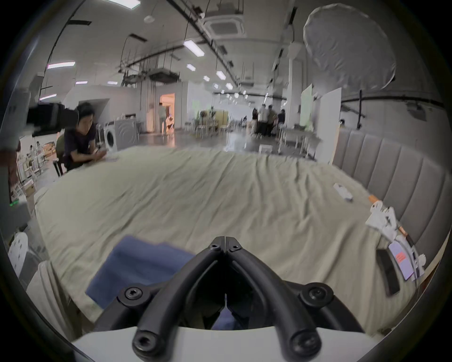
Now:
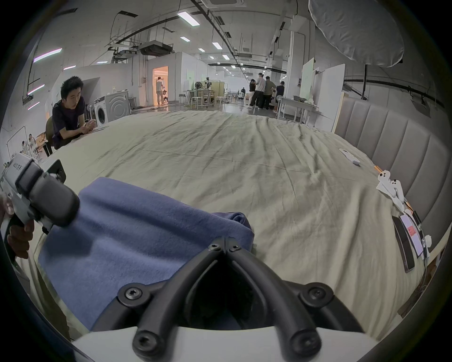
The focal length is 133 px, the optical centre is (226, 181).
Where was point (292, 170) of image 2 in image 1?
[283, 220]
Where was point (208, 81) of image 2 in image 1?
[212, 110]
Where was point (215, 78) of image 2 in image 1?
[220, 106]
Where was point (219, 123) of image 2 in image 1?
[222, 167]
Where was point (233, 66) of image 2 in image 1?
[236, 95]
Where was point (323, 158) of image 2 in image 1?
[315, 201]
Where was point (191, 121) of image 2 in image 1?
[197, 163]
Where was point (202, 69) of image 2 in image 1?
[207, 98]
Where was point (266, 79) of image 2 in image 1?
[267, 108]
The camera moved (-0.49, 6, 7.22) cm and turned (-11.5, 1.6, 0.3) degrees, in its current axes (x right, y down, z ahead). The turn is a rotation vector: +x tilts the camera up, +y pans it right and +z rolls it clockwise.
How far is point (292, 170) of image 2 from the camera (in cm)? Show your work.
Same point in image 1: (283, 220)
Lens distortion: too large to triangulate
Depth by eye ~ 27.7 cm
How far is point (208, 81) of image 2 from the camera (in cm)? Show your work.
Same point in image 1: (212, 110)
Lens distortion: too large to triangulate
Depth by eye ~ 557.9 cm
